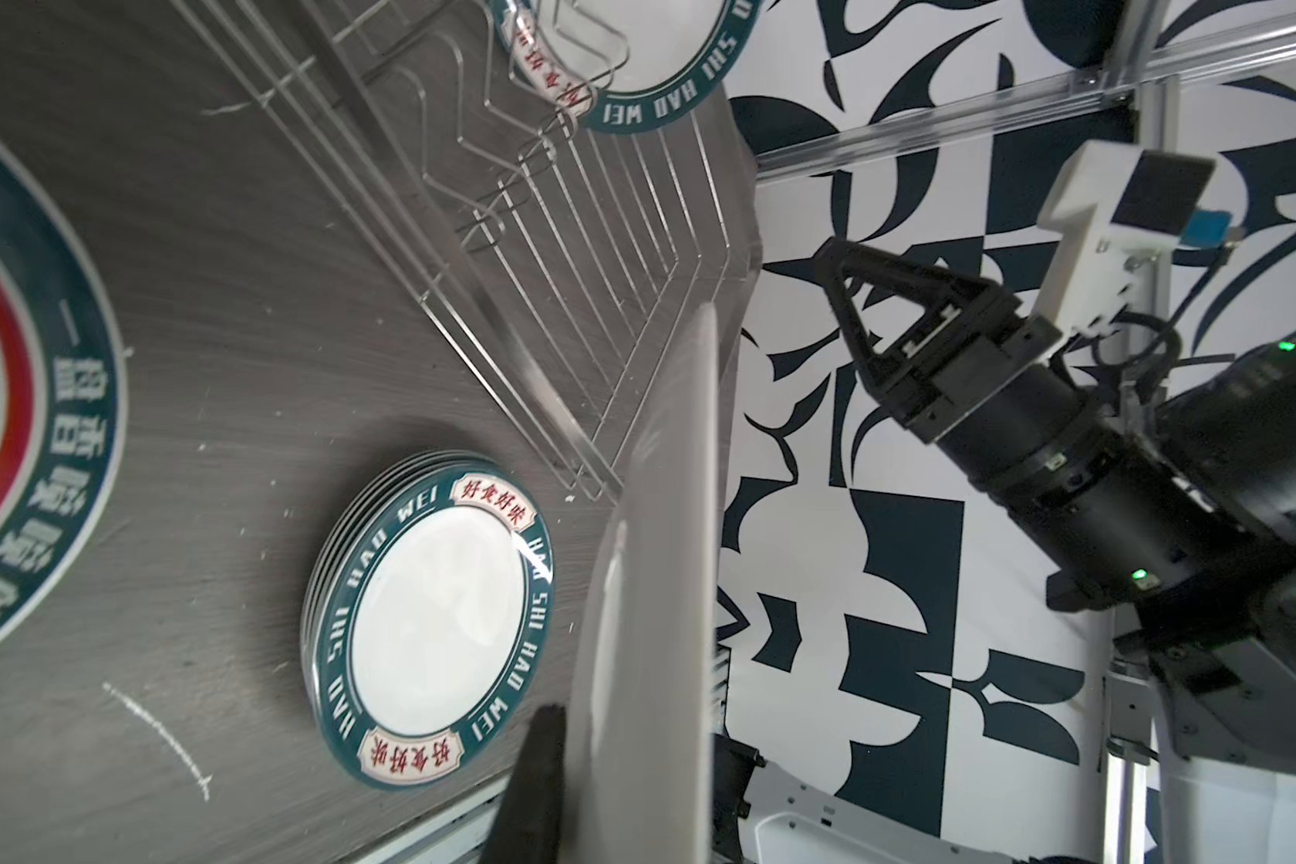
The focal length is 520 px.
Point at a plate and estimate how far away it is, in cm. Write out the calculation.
Pixel: (627, 62)
Opposite edges: (517, 66), (730, 66)
Apparent size = 730 - 517 = 213 px
Physical size ~ 14.8 cm
Depth = focal length * physical size / apparent size = 520 * 14.8 / 213 = 36.1 cm
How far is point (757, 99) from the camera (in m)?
0.73
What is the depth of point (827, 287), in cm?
27.2
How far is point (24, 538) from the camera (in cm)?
17.0
